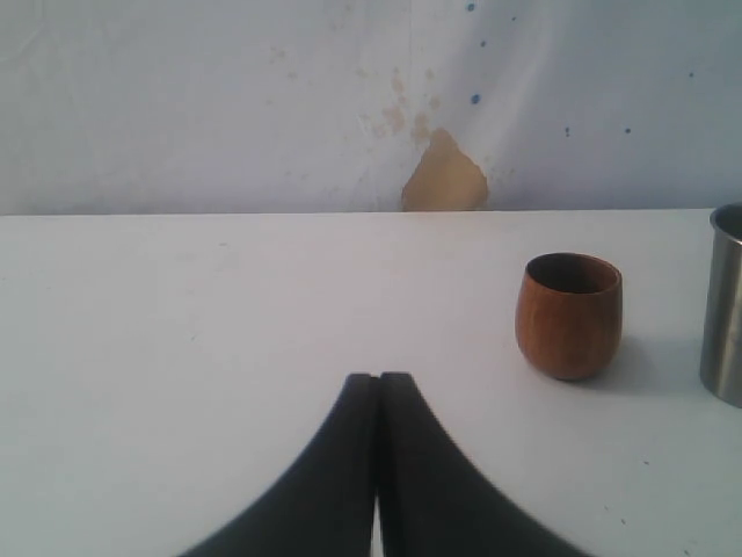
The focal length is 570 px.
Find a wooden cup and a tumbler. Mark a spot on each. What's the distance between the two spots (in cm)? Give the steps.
Wooden cup: at (568, 317), depth ≈ 38.2 cm
Tumbler: at (727, 304), depth ≈ 36.1 cm
Gap across the image ≈ 9.2 cm
Depth gap = 38.2 - 36.1 = 2.1 cm
Distance = √(gap across the image² + depth gap²) = √(9.2² + 2.1²) = 9.4 cm
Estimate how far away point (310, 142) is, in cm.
68.5
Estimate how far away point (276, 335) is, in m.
0.48
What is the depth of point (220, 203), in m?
0.75
